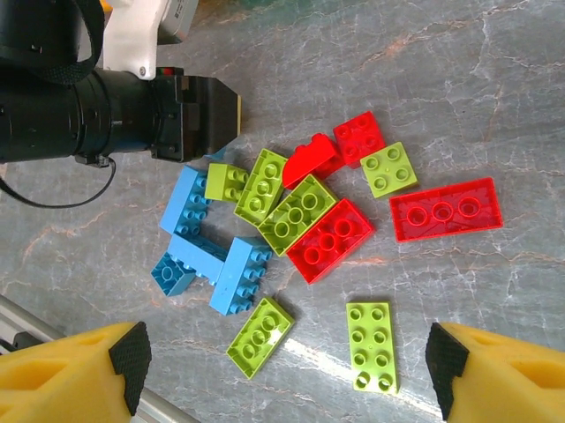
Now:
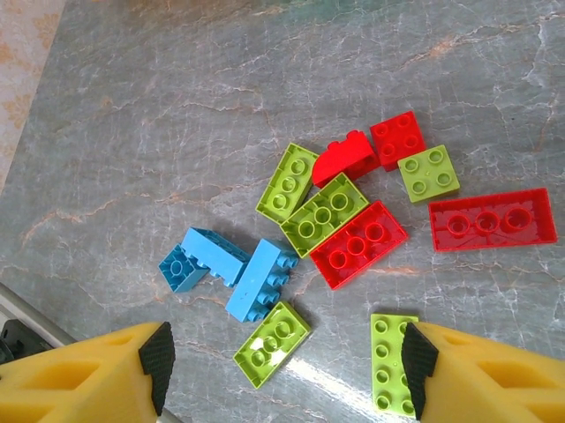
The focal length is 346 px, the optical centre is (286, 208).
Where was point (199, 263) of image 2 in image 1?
[186, 266]
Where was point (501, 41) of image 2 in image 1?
[450, 37]
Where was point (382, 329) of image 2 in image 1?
[357, 316]
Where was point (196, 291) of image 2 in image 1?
[188, 293]
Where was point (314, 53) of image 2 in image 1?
[279, 58]
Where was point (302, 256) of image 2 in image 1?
[279, 254]
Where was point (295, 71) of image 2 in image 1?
[262, 77]
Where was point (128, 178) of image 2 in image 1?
[115, 190]
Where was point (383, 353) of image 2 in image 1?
[359, 338]
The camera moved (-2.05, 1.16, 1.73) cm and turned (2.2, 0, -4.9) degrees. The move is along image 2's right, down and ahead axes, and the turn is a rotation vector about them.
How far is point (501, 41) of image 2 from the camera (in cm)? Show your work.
Same point in image 1: (450, 37)
Lens distortion: small
Without the rotation = (450, 37) rotated by (-2.2, 0, 4.9) degrees = (460, 67)
Parallax in x = 460 − 501 = -41 px
Pixels from centre = 460 − 286 = 174 px
Depth = (focal length × move right − pixels from centre × move ahead) ÷ parallax = (346 × (-2.05) − 174 × 1.73) ÷ (-41) = (-709.3 − 301.02) ÷ (-41) = -1010.32 ÷ (-41) = 24.6 cm
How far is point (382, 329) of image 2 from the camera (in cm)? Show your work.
Same point in image 1: (357, 316)
Lens distortion: small
Without the rotation = (357, 316) rotated by (-2.2, 0, 4.9) degrees = (348, 337)
Parallax in x = 348 − 382 = -34 px
Pixels from centre = 348 − 286 = 62 px
Depth = (focal length × move right − pixels from centre × move ahead) ÷ parallax = (346 × (-2.05) − 62 × 1.73) ÷ (-34) = (-709.3 − 107.26) ÷ (-34) = -816.56 ÷ (-34) = 24.0 cm
